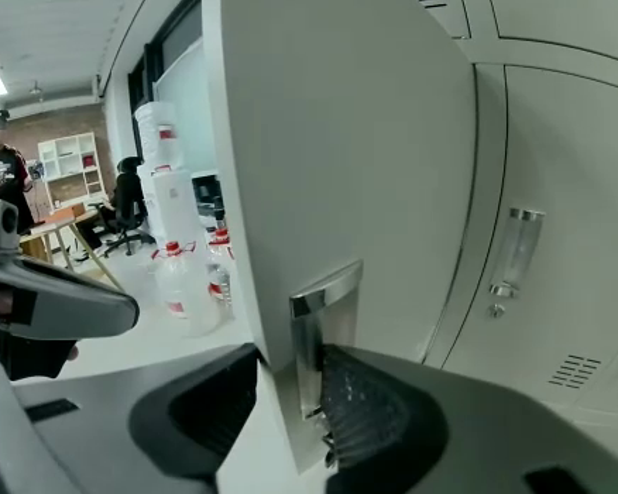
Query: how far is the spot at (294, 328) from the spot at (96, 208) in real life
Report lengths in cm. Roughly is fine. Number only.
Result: 315
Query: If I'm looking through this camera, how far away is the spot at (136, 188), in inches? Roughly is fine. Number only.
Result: 74
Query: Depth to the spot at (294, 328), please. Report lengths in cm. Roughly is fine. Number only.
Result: 10
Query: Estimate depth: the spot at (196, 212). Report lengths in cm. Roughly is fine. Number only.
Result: 136
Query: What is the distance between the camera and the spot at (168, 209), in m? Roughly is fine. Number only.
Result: 1.18
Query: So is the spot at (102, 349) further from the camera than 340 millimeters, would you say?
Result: yes
